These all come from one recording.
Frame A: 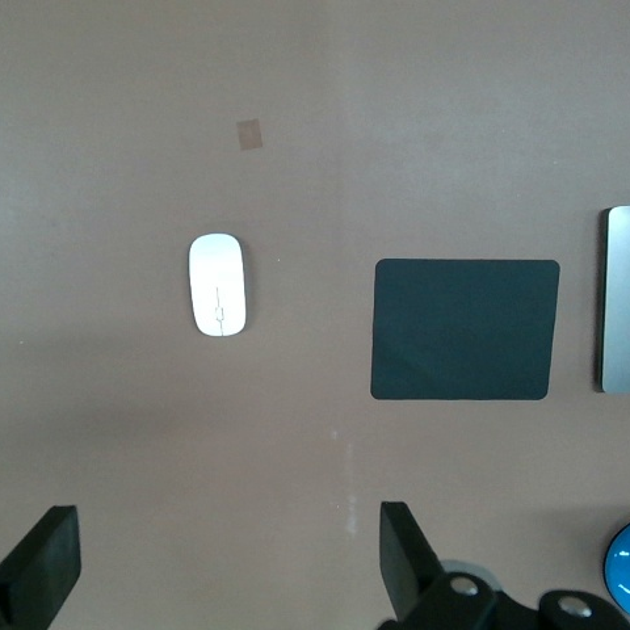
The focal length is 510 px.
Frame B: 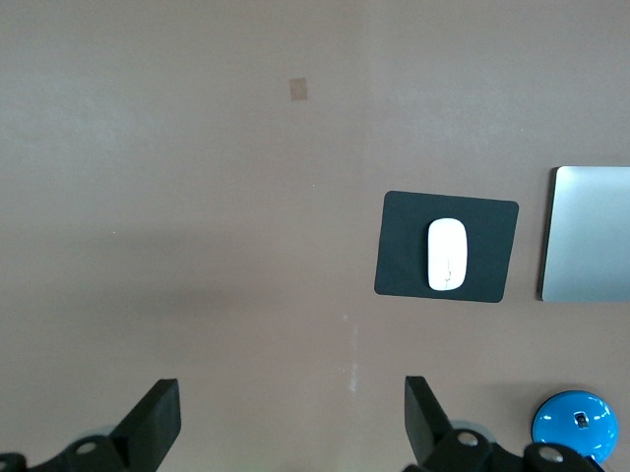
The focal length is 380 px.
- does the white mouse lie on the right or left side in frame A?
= left
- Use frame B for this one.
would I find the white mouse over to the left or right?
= right
